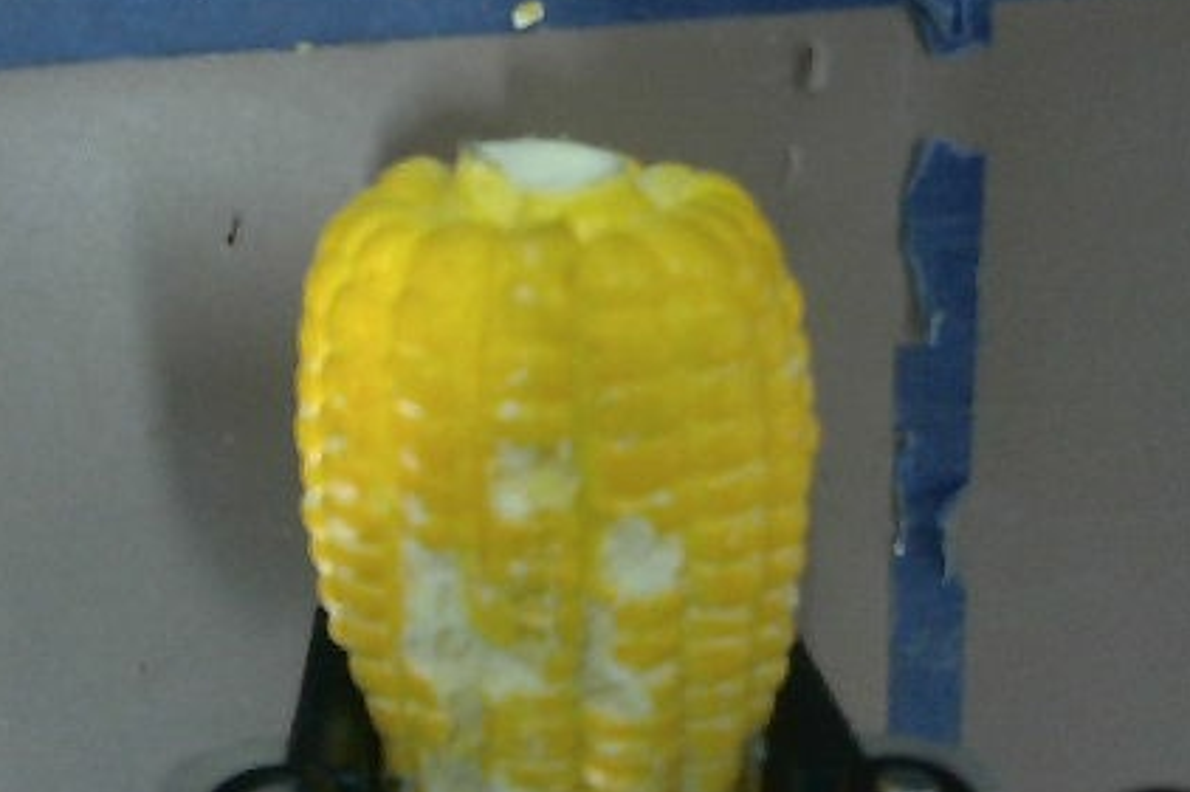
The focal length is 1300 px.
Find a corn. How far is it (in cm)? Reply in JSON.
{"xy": [559, 429], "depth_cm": 11.5}
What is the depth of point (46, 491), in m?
0.169
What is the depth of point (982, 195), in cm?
16.4
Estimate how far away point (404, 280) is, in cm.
12.1
